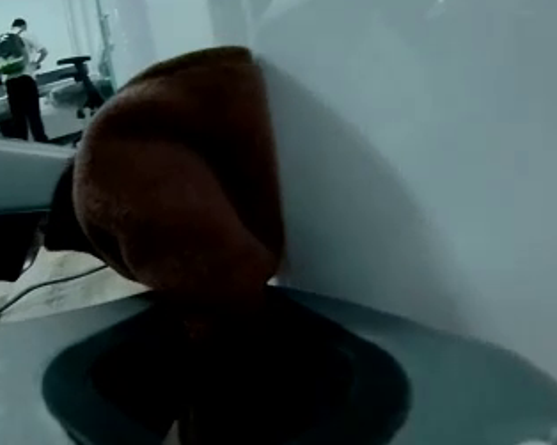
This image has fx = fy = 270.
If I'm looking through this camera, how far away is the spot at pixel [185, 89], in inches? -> The depth is 2.9 in.
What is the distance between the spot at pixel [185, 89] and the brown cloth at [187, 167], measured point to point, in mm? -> Best guess: 25 mm.
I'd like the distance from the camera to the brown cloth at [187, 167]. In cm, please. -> It's 7.9 cm away.
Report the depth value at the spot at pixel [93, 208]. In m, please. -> That's 0.071 m.
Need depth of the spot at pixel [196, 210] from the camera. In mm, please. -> I'd estimate 81 mm.
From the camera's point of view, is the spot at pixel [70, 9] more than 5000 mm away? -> no
